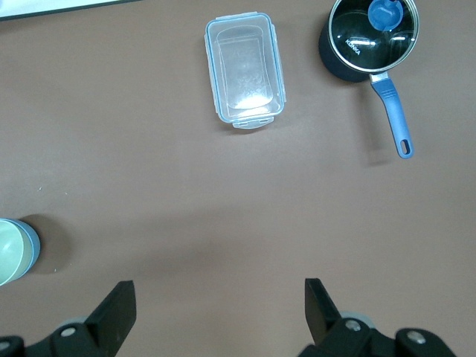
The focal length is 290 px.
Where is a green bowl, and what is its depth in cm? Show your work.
Position in the image: (9, 251)
Endpoints: (20, 221), (20, 277)
Apparent size = 277 - 221 = 56 px
True size: about 11.6 cm
Distance = focal length * true size / apparent size = 290 * 11.6 / 56 = 60.1 cm
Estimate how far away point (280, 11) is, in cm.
61.8
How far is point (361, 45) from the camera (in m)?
0.57
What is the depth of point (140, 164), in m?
0.63
